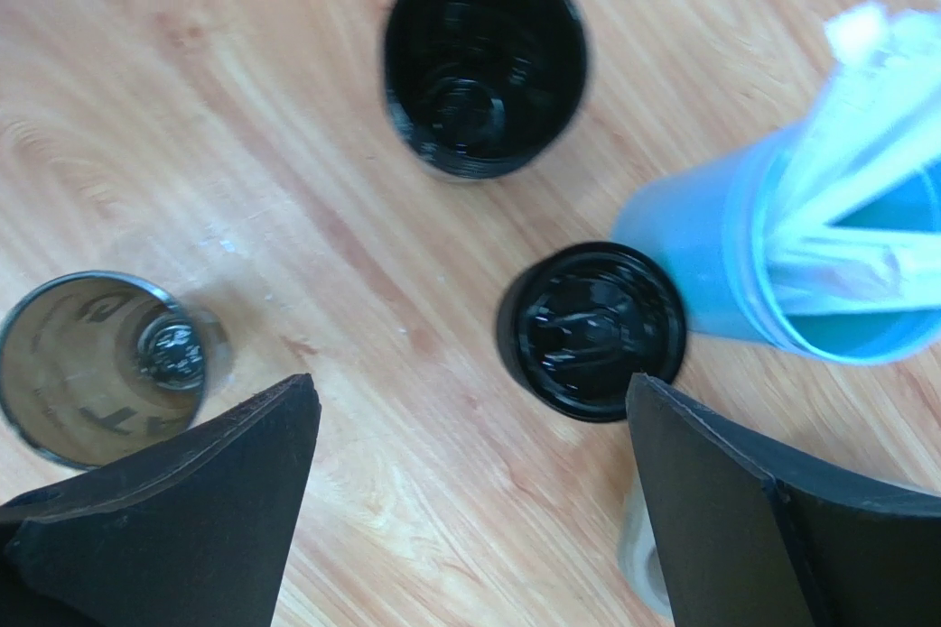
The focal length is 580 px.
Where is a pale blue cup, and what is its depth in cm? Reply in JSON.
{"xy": [692, 219], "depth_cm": 27.9}
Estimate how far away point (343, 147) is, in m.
0.35
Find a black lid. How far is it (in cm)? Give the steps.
Location: (591, 317)
Endpoints: (522, 384), (666, 274)
Size in the image = sqrt((666 - 522)^2 + (384 - 274)^2) = 181 px
Real size ≈ 9.0 cm
Distance = focal length * real size / size in the image = 580 * 9.0 / 181 = 28.8 cm
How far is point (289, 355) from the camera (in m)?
0.35
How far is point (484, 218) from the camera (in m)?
0.37
